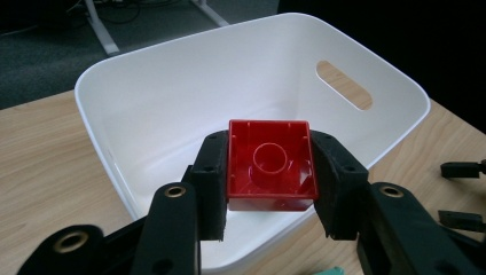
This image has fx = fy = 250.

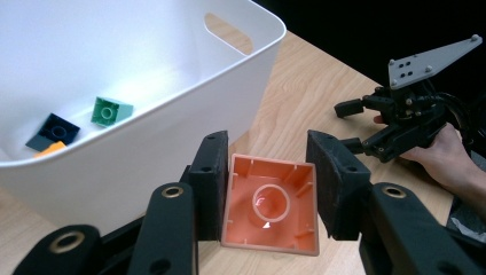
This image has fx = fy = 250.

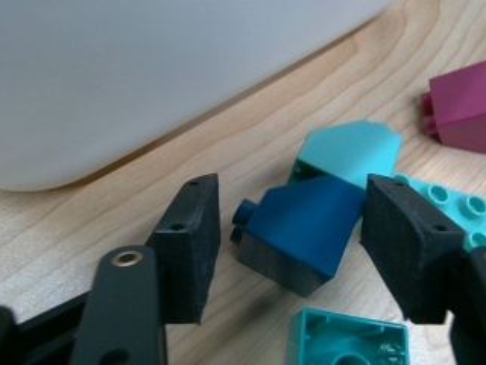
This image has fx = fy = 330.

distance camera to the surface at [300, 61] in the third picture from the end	32 centimetres
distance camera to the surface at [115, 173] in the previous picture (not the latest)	16 centimetres
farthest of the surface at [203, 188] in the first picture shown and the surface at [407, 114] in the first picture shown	the surface at [407, 114] in the first picture shown
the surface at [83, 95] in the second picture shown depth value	30 centimetres
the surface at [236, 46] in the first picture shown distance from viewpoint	27 centimetres
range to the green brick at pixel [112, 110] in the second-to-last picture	29 centimetres
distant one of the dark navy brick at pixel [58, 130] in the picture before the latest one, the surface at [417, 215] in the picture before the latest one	the dark navy brick at pixel [58, 130] in the picture before the latest one
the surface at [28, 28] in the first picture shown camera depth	142 centimetres
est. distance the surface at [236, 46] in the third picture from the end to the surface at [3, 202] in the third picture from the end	29 centimetres
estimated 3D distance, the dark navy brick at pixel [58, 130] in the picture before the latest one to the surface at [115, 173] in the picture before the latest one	16 centimetres
